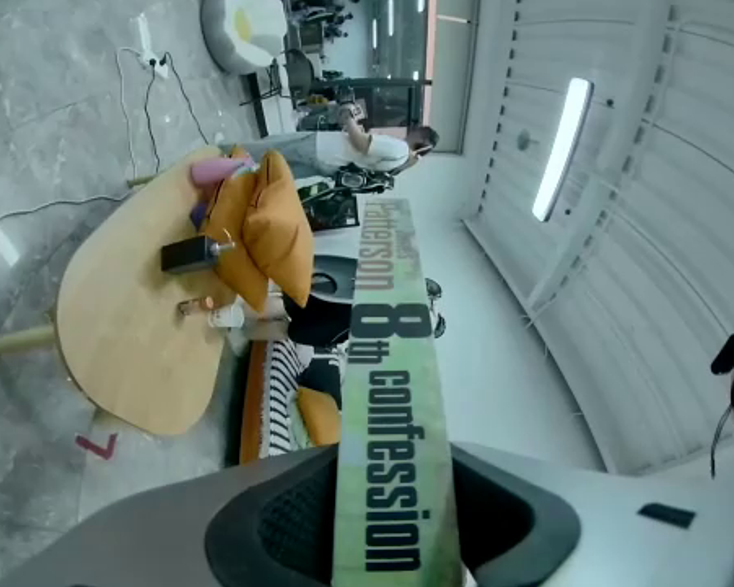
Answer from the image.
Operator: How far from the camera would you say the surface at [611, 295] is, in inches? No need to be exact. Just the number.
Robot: 58
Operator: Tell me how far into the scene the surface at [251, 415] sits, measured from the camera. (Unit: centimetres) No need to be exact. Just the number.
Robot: 121
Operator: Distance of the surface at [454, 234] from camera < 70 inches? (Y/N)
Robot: N.
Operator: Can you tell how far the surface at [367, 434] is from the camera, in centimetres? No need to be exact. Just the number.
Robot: 8
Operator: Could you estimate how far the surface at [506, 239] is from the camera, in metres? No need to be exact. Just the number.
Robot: 2.98
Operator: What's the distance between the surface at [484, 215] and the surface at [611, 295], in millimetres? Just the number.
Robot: 2384
